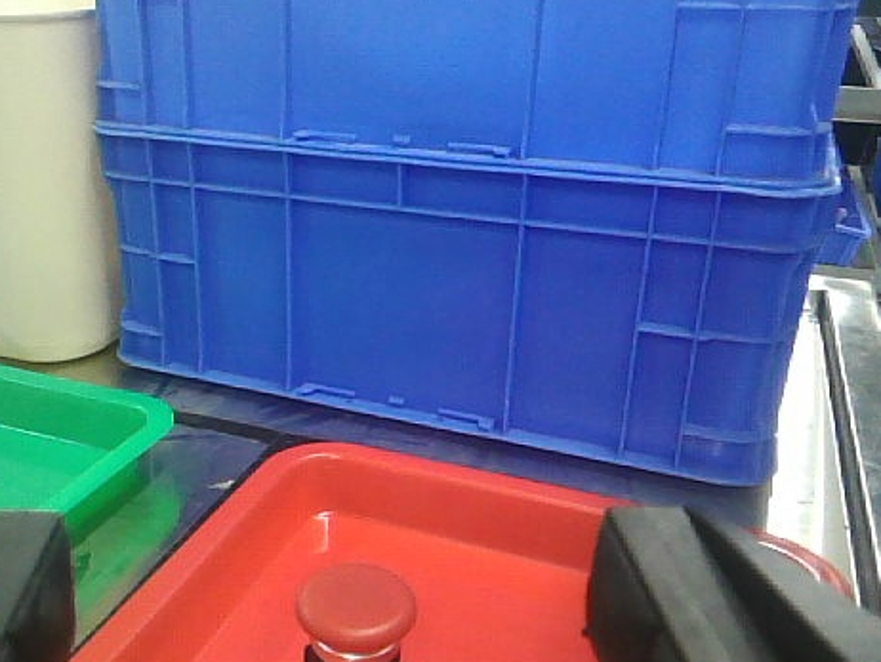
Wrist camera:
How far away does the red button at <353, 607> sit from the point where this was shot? 295 mm.
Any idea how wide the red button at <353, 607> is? 35 mm, roughly.
